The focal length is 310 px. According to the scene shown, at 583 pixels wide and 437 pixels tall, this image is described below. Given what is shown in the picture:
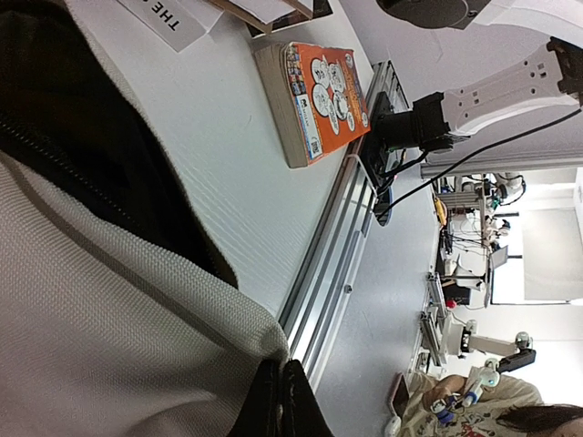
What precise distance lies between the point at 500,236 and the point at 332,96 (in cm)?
283.0

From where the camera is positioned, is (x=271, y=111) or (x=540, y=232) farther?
(x=540, y=232)

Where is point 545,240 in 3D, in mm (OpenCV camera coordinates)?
(4585, 492, 4088)

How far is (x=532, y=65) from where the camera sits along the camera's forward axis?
0.236 metres

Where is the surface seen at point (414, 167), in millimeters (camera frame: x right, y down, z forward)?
(310, -107, 691)

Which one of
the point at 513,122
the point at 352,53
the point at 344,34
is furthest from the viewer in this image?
the point at 513,122

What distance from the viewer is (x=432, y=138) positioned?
423 millimetres

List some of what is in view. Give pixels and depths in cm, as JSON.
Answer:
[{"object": "bag", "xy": [110, 309], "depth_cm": 12.5}]

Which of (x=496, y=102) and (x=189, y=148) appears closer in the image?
(x=189, y=148)

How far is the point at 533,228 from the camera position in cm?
437.2

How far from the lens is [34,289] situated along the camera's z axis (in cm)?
10.8

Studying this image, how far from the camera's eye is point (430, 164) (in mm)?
726

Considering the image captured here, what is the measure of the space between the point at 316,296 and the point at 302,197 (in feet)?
0.365

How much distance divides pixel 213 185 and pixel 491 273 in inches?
107.42

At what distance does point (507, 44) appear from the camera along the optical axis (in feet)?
1.397

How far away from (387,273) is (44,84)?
534 mm

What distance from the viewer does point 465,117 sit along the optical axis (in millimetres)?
352

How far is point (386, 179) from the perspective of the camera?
49.6cm
